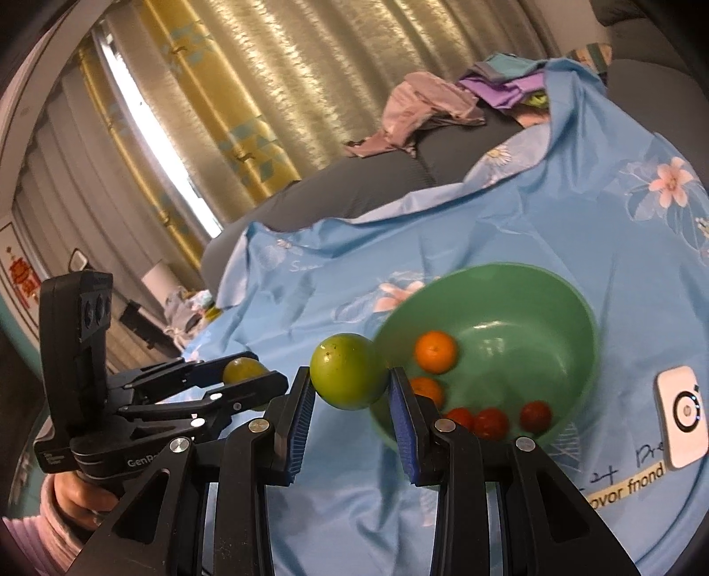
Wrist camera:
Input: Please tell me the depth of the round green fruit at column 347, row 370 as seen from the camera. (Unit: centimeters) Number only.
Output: 10
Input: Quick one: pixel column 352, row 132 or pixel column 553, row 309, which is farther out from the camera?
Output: pixel column 352, row 132
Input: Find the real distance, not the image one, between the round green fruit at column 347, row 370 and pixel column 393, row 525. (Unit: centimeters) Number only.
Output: 18
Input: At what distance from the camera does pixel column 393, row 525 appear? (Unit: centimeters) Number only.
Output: 17
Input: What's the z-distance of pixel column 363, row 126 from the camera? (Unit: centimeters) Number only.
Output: 91
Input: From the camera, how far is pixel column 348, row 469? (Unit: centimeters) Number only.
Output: 22
